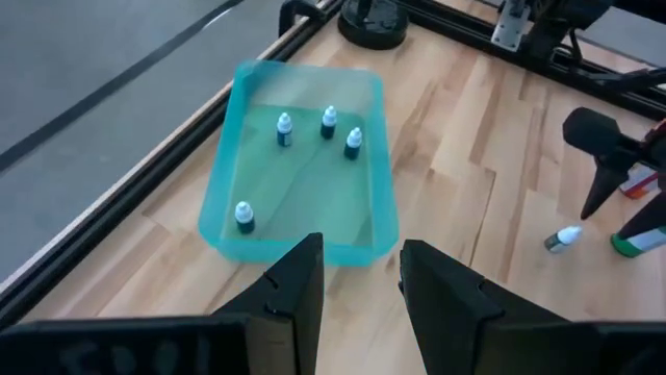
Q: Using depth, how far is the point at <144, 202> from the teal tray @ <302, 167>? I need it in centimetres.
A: approximately 18.7cm
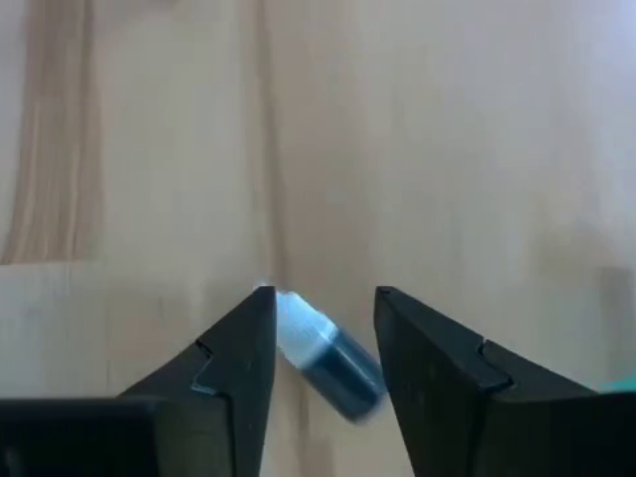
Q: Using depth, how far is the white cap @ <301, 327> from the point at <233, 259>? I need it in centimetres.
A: approximately 3.1cm
